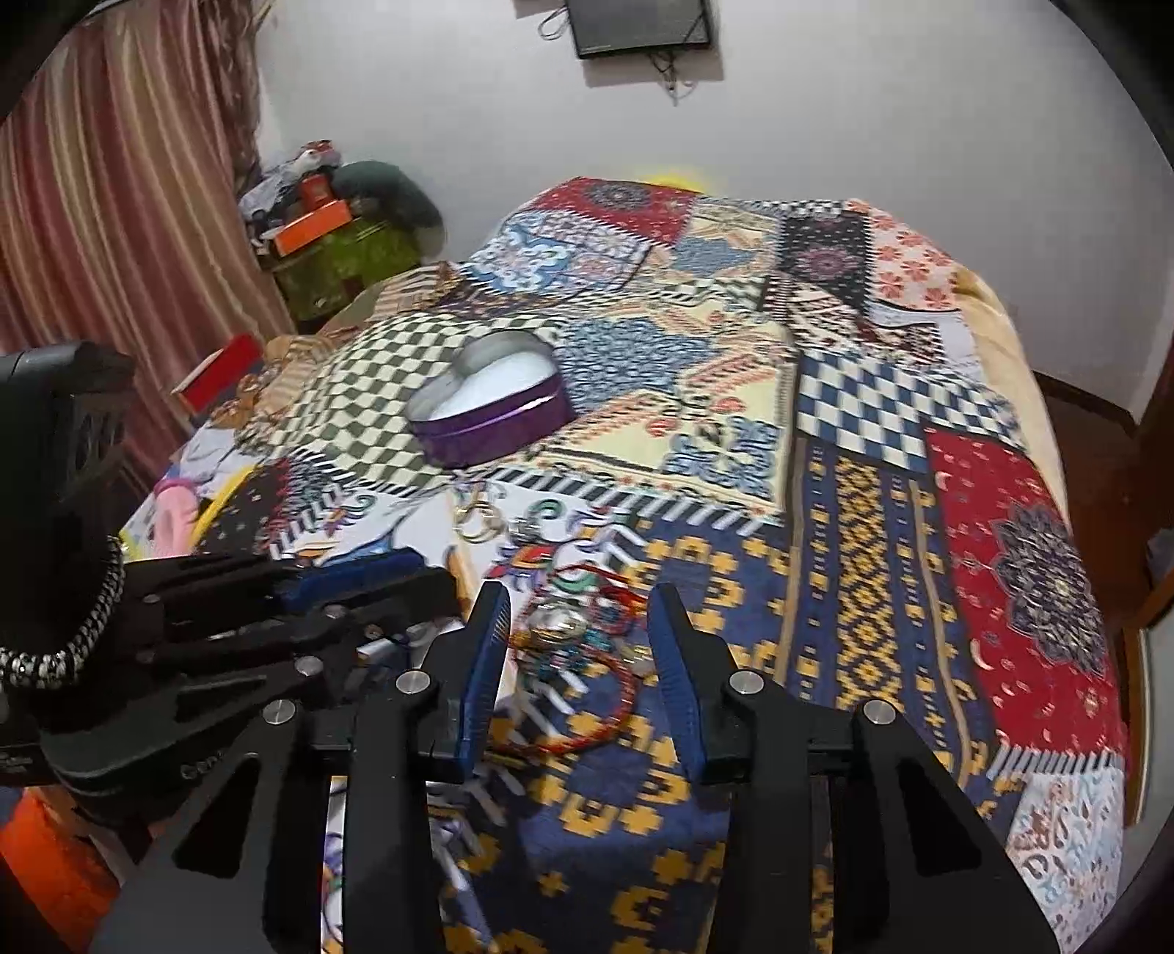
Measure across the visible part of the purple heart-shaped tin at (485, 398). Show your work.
Actual span ≈ 9.0 cm
Endpoints: (411, 430), (560, 368)
Apparent span = sqrt((560 - 411)^2 + (430 - 368)^2) = 161 px
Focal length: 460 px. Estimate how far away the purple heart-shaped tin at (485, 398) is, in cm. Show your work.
Distance from the camera = focal length * actual span / apparent span = 460 * 9.0 / 161 = 25.7 cm
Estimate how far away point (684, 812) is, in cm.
8.9
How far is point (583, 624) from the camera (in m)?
0.148
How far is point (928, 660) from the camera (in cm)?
12.1
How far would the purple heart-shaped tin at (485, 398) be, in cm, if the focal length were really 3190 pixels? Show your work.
Distance from the camera = focal length * actual span / apparent span = 3190 * 9.0 / 161 = 178.3 cm
